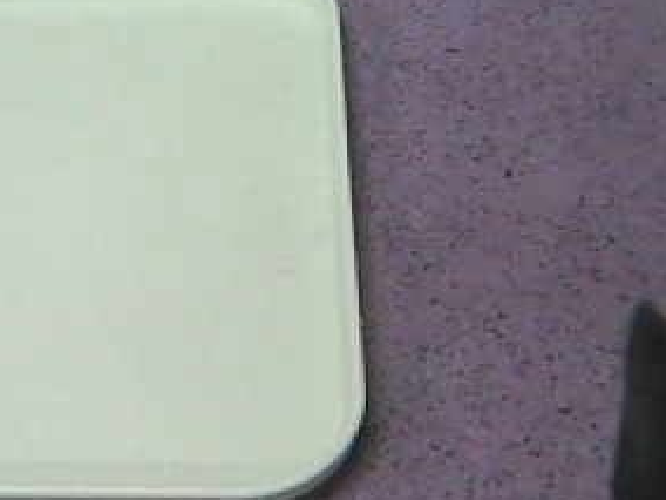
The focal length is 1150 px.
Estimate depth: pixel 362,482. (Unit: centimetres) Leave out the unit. 32.6
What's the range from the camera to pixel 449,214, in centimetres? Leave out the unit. 40.3
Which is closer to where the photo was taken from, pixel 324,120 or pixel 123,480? pixel 123,480
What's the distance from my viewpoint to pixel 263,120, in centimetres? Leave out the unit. 43.5
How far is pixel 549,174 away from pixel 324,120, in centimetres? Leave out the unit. 8.4
